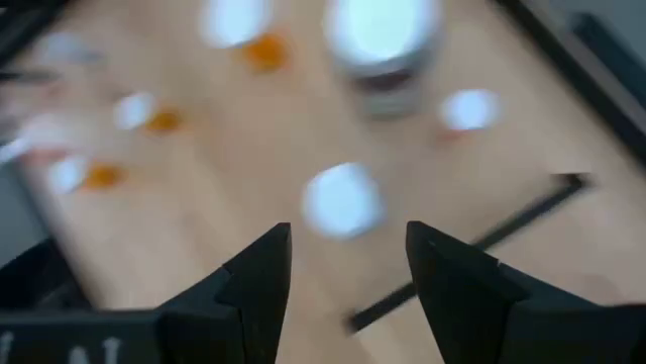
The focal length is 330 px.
camera to the white cap near <341, 201> distance pls
No need to be exact.
Answer: 21 cm
Determine if the end effector, advanced 20 cm along its pointing direction, would still be short of the larger white-lidded jar near <382, 31>.
Answer: no
Which way should I jog the tool to line it up with the larger white-lidded jar near <382, 31>, left or right?
Answer: right
am I lined up on the white cap near <341, 201> to within 2 cm
Answer: no
